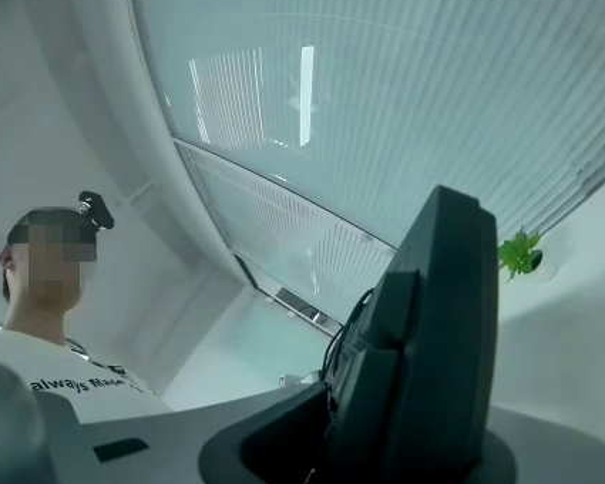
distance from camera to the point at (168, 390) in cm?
226.2
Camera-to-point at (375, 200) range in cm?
58.8
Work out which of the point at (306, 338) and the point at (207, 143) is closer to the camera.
point at (207, 143)
